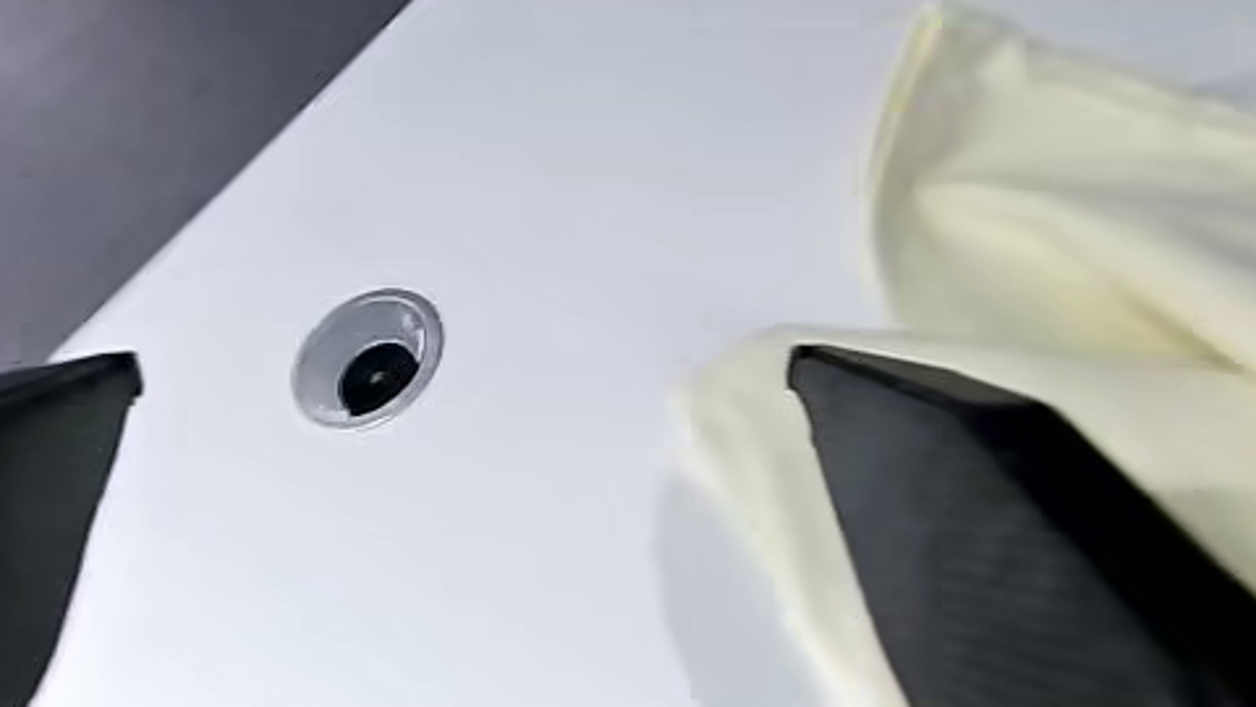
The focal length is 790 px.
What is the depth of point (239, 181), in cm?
39.1
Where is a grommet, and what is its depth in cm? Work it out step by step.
Pixel: (367, 360)
Edge pixels: (310, 418), (427, 301)
Span in pixels = √((427 - 310)² + (418 - 301)²) = 165 px
Physical span ≈ 6.1 cm
Depth = focal length × physical span / span in pixels = 790 × 6.1 / 165 = 29.2 cm
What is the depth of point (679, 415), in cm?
23.2
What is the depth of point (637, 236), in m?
0.280
